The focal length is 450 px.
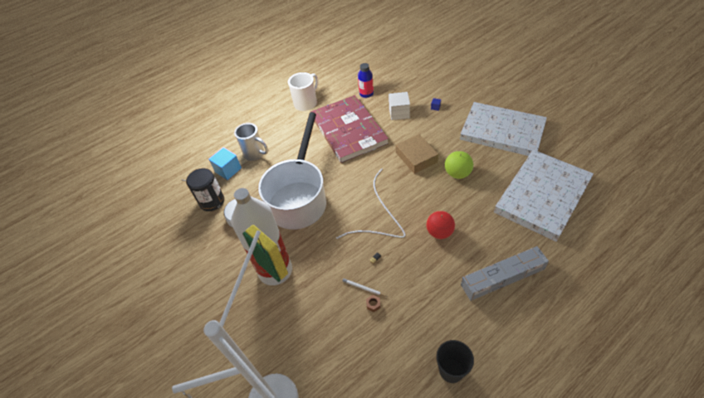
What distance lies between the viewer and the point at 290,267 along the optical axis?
3.672ft

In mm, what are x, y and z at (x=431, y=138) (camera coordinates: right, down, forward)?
(243, -187, 1381)

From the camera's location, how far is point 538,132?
4.348 ft

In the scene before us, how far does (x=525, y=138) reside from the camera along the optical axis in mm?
1315

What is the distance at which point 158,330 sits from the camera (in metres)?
1.067

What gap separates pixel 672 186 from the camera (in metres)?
1.198

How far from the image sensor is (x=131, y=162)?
142.4cm

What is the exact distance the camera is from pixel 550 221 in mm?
1128

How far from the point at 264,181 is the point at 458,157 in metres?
0.533

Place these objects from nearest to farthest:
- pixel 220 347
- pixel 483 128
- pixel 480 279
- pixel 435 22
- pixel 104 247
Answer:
pixel 220 347 → pixel 480 279 → pixel 104 247 → pixel 483 128 → pixel 435 22

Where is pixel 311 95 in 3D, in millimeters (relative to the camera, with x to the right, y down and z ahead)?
(-132, -339, 1475)

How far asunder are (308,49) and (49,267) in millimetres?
1123

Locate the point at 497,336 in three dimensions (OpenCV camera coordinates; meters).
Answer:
(0.321, 0.303, 0.992)

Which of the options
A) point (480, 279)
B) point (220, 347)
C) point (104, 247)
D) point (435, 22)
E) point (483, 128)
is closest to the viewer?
point (220, 347)

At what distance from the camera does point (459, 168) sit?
4.011 feet

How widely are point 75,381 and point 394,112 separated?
3.601 ft

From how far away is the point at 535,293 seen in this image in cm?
104.6

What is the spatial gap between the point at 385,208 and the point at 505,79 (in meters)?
0.674

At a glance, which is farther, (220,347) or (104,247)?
(104,247)

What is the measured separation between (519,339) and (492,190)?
1.375 feet

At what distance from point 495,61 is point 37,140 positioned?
1.599 metres

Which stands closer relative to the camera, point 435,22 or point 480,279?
point 480,279
